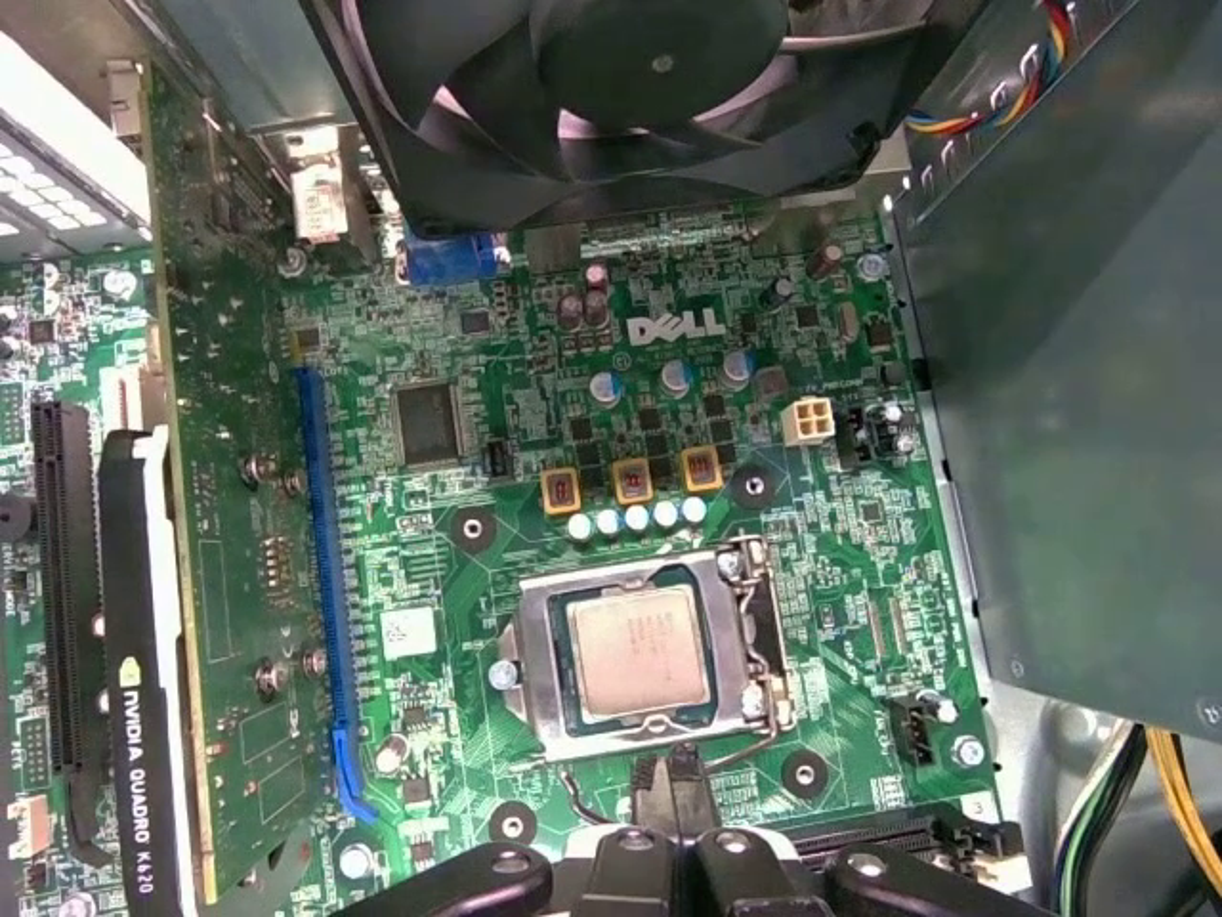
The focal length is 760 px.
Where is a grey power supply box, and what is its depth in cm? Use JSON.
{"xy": [1070, 383], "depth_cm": 15.8}
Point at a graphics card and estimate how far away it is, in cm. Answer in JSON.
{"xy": [144, 648], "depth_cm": 12.2}
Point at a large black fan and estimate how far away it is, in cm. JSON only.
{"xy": [632, 96], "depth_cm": 11.8}
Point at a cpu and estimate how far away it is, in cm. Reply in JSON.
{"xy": [636, 648], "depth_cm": 18.8}
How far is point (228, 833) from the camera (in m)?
0.123
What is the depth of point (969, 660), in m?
0.199
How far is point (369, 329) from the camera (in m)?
0.202
